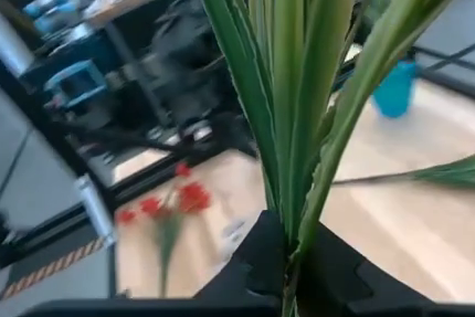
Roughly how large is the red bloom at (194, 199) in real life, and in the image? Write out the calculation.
Real size ≈ 5.9 cm
Edge pixels: (194, 182), (194, 211)
Apparent size = 211 - 182 = 29 px
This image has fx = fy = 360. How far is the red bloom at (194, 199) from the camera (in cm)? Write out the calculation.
Distance from the camera = focal length · real size / apparent size = 360 · 5.9 / 29 = 73.2 cm
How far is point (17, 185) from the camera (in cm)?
325.4
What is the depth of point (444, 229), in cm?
48.6
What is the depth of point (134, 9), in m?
2.590
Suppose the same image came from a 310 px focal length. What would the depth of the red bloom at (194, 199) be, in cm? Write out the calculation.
Distance from the camera = focal length · real size / apparent size = 310 · 5.9 / 29 = 63.1 cm
